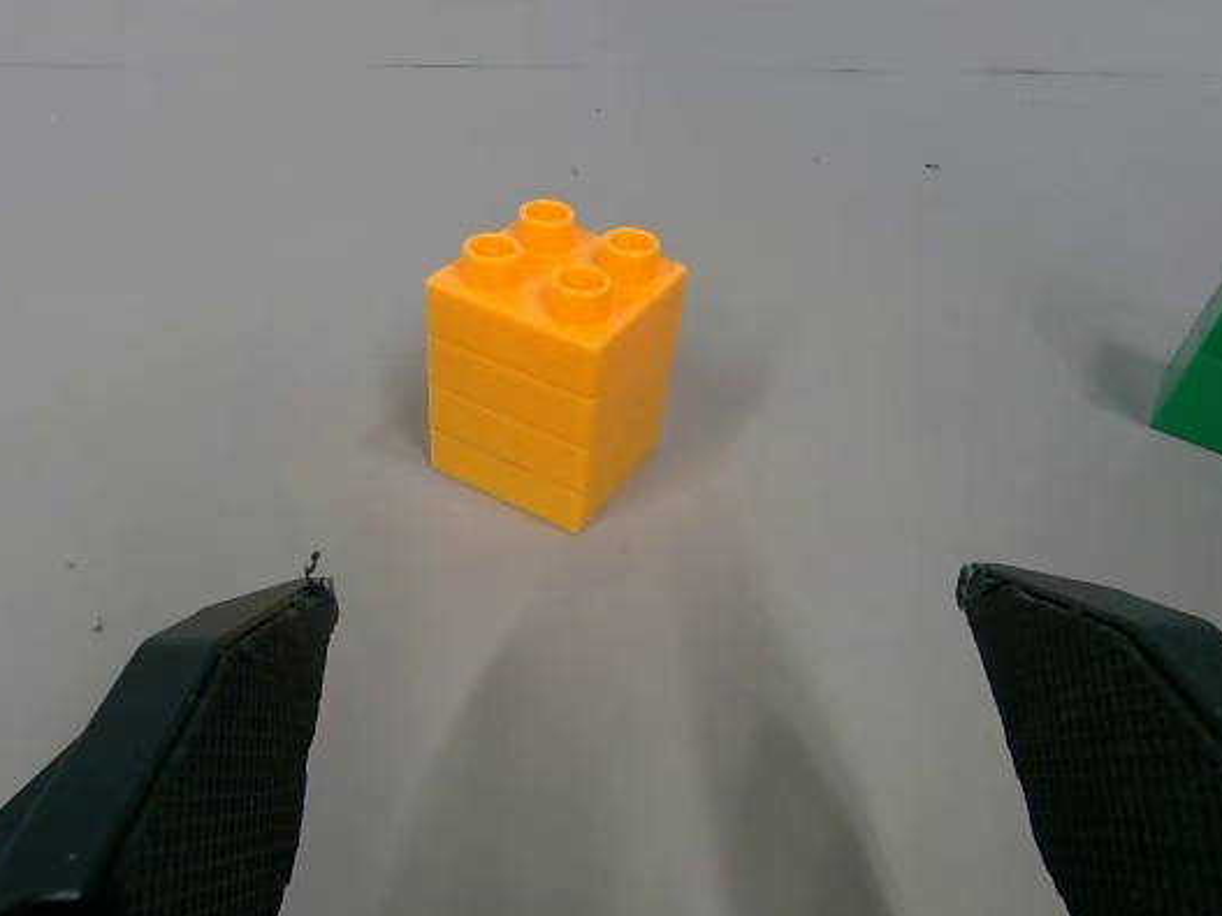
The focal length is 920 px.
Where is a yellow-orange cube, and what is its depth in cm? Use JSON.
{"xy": [553, 360], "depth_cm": 13.8}
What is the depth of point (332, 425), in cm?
17.4
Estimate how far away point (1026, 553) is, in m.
0.162
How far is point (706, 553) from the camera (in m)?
0.156
